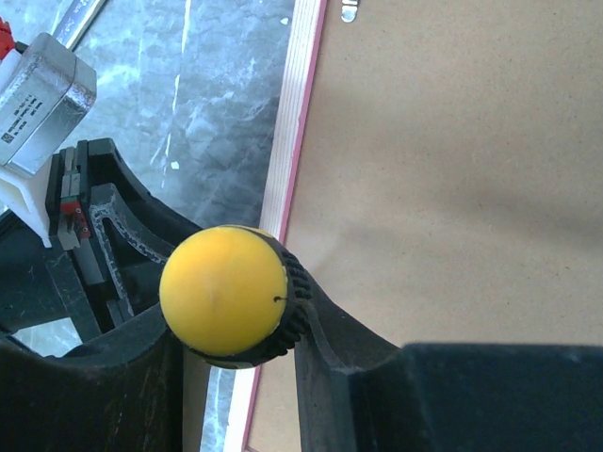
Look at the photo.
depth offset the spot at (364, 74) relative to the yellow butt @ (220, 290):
141 mm
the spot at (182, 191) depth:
289 mm
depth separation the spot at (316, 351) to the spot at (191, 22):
174 mm
